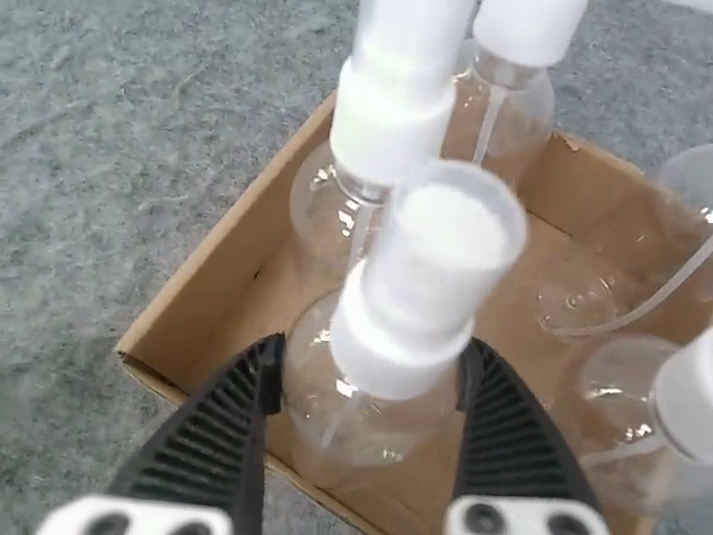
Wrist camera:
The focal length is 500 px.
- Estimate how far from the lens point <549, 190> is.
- Approximately 21.9 cm
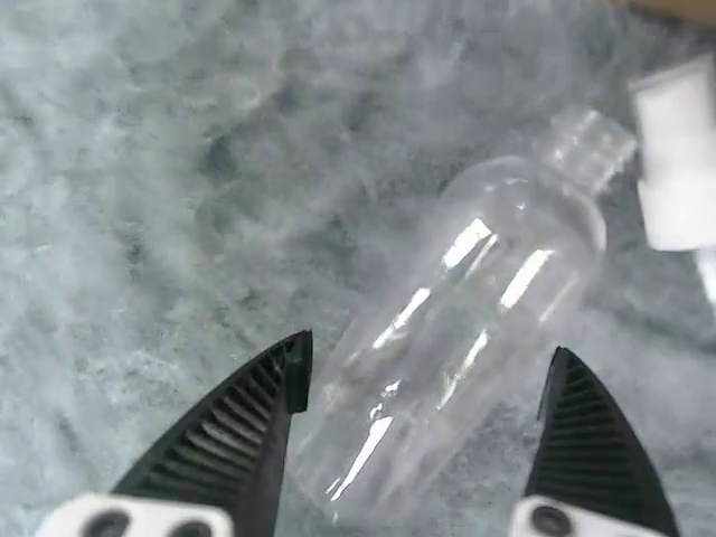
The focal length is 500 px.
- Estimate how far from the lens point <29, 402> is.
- Approximately 18.5 cm
